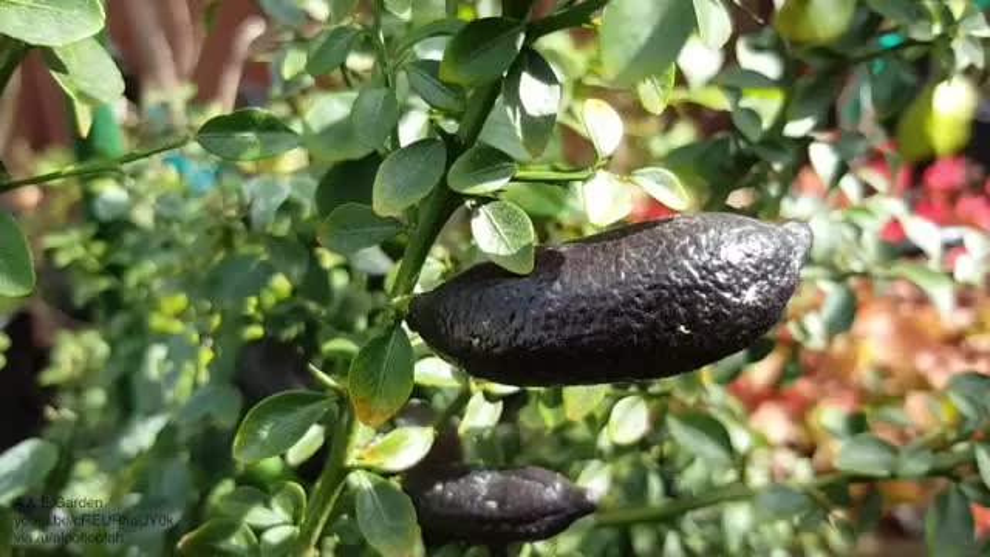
Tell me the distance from the viewpoint to the green leaf @ (x=532, y=99). Give it in centimeters. No need to be exact. Don't use digits. -> Thirty-one centimetres
Tell me the distance from the viewpoint to the surface at (x=112, y=471). Give it in centimeters. No need to be exact. Don't use digits. -> Fifty centimetres
So how far away from us is the small oval leaf @ (x=246, y=135) in this picture? Give it in centimeters. No need to be exact. Don't use digits. -> Thirty-five centimetres
Kindly provide the distance between the green leaf @ (x=532, y=99) and the small oval leaf @ (x=246, y=135). Give it in centimeters. No need to be exact. Don't use digits. -> Seven centimetres
distance camera the dark purple fruit @ (x=619, y=304)
Give it in centimeters. No need to be exact. Don't use digits. -> Thirty-one centimetres
